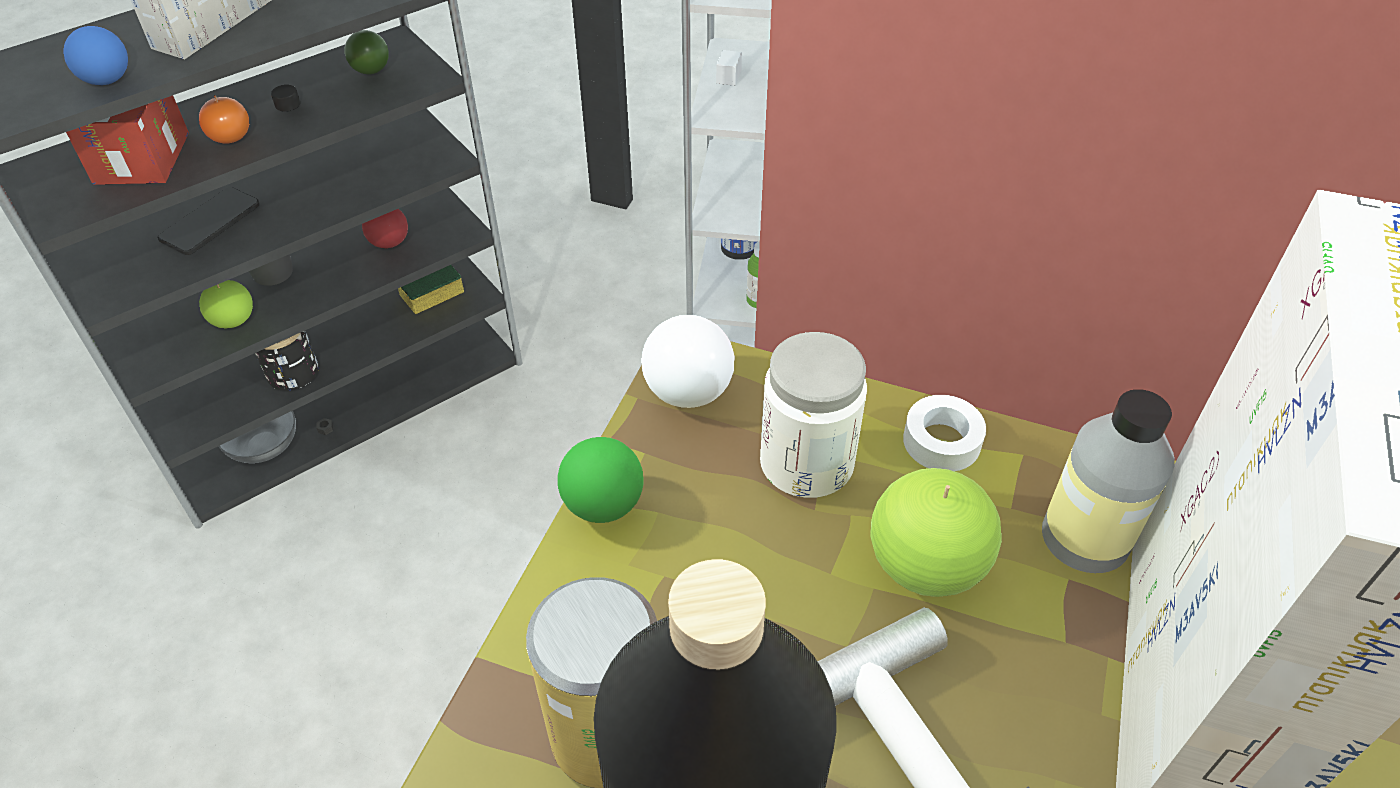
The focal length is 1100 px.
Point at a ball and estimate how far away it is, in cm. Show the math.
Pixel: (688, 361)
Edges: (688, 315), (688, 407)
Span in the image = 407 - 315 = 92 px
Actual span ≈ 6.4 cm
Depth = focal length · actual span / span in the image = 1100 · 6.4 / 92 = 76.5 cm
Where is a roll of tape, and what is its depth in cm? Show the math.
Pixel: (948, 416)
Edges: (905, 425), (983, 440)
Span in the image = √((983 - 905)² + (440 - 425)²) = 79 px
Actual span ≈ 5.4 cm
Depth = focal length · actual span / span in the image = 1100 · 5.4 / 79 = 75.2 cm
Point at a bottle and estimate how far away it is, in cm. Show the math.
Pixel: (1110, 484)
Edges: (1068, 458), (1156, 502)
Span in the image = √((1156 - 1068)² + (502 - 458)²) = 98 px
Actual span ≈ 5.6 cm
Depth = focal length · actual span / span in the image = 1100 · 5.6 / 98 = 62.9 cm
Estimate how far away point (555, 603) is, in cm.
55.4
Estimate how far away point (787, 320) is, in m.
1.211
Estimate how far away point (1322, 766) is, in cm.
48.4
